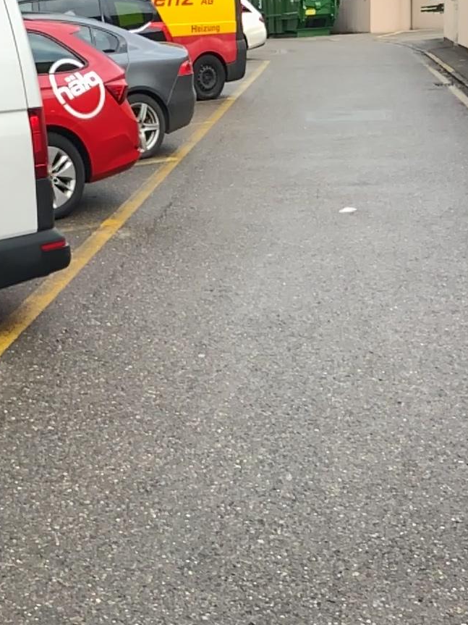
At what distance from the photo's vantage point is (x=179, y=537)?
3.35 meters

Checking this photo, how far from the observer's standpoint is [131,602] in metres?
2.99

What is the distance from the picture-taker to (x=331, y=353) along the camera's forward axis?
4.87m

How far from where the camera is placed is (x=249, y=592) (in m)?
3.04

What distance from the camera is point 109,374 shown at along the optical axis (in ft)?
15.4

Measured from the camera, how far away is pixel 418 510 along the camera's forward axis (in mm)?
3522
